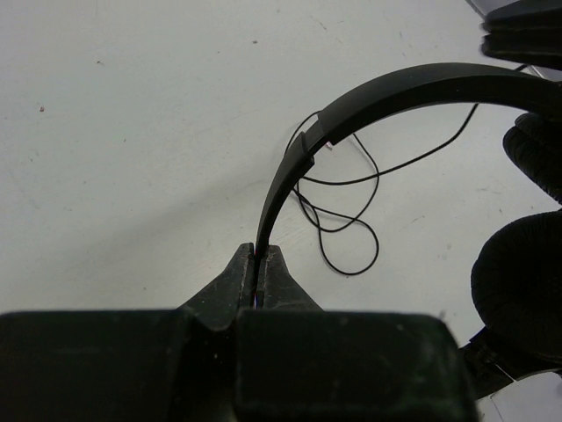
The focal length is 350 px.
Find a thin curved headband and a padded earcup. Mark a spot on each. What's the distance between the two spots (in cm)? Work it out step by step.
Thin curved headband: at (410, 88), depth ≈ 9.3 cm
Padded earcup: at (518, 265), depth ≈ 16.9 cm
Offset across the image ≈ 10.3 cm
Depth offset = 16.9 − 9.3 = 7.6 cm
Distance = √(offset across the image² + depth offset²) = √(10.3² + 7.6²) = 12.8 cm
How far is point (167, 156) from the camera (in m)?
0.408
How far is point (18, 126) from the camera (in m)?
0.390
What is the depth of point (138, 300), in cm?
35.1
